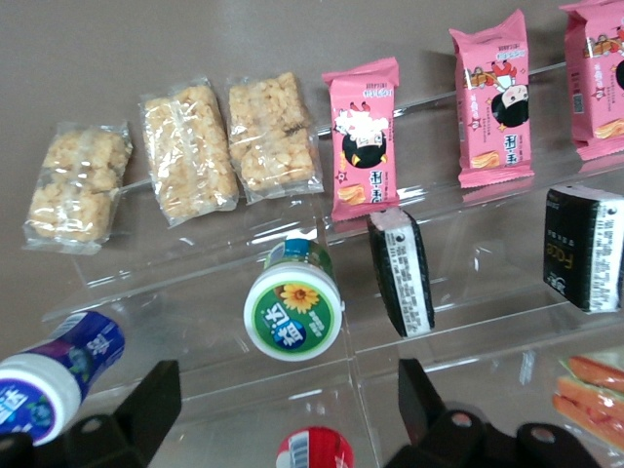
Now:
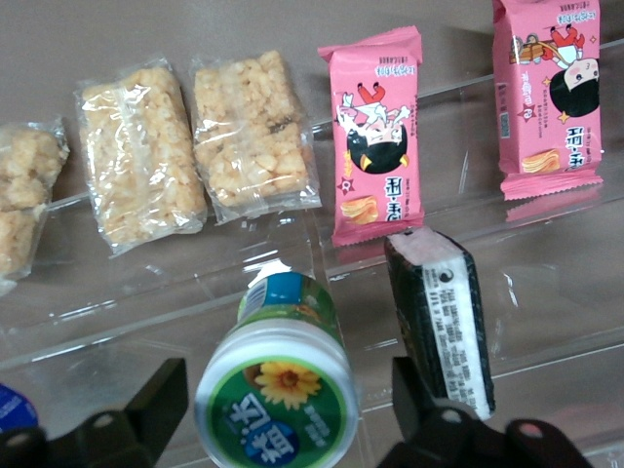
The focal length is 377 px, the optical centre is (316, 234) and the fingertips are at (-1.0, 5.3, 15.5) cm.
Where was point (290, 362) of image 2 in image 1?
[300, 284]
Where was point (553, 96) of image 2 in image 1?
[494, 111]
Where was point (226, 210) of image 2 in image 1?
[254, 193]
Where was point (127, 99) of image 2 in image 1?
[179, 111]
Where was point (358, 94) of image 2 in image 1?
[350, 110]
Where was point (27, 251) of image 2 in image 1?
[107, 223]
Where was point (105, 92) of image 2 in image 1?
[163, 104]
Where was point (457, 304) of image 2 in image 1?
[408, 256]
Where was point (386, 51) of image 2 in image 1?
[371, 78]
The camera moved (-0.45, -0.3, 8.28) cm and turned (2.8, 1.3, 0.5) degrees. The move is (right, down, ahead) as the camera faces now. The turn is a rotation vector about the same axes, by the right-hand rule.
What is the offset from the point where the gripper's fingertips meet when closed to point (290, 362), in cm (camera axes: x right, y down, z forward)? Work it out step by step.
Same point in image 1: (300, 284)
Lens distortion: small
Without the rotation = (300, 284) rotated by (-2.8, -1.3, -0.5) degrees = (292, 303)
Parallax in y = 303 - 362 = -59 px
Pixels from centre = 303 - 234 = 69 px
Depth = (focal length × move down - pixels from centre × move ahead) / parallax = (377 × (-0.3) - 69 × 8.28) / (-59) = (-113.1 - 571.32) / (-59) = -684.42 / (-59) = 11.6 cm
Right of the camera = (x - centre x) × depth / focal length = (290 - 316) × 11.6 / 377 = -0.8 cm
Down from the camera = (y - centre y) × depth / focal length = (362 - 234) × 11.6 / 377 = 3.9 cm
From the fingertips = (right, down, depth) - fingertips = (-0.8, 3.9, 11.6) - (-1.0, 5.3, 15.5) = (0.2, -1.4, -3.9) cm
Would the fingertips close on that exact spot? no
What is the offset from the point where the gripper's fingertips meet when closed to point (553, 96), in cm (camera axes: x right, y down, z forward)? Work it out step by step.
Same point in image 1: (494, 111)
Lens distortion: small
Without the rotation = (494, 111) rotated by (-2.8, -1.3, -0.5) degrees = (480, 131)
Parallax in x = 480 - 553 = -73 px
Pixels from centre = 480 - 316 = 164 px
Depth = (focal length × move right - pixels from centre × move ahead) / parallax = (377 × (-0.45) - 164 × 8.28) / (-73) = (-169.65 - 1357.92) / (-73) = -1527.57 / (-73) = 20.9 cm
Right of the camera ≈ 13.3 cm
Down from the camera ≈ -7.8 cm
From the fingertips = (right, down, depth) - fingertips = (13.3, -7.8, 20.9) - (-1.0, 5.3, 15.5) = (14.3, -13.1, 5.4) cm
Would the fingertips close on that exact spot? no
